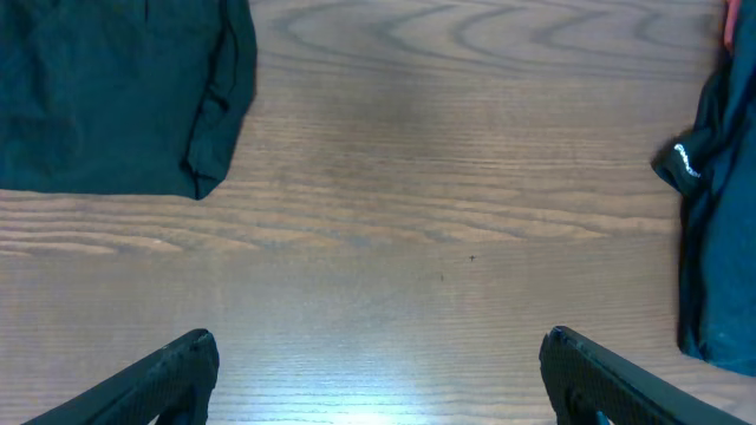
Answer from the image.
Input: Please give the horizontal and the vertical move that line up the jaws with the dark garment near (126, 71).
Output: Left 24.5 cm / up 3.4 cm.
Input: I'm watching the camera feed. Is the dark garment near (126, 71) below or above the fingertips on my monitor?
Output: Above.
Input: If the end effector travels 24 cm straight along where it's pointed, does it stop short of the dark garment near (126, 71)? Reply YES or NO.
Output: YES.
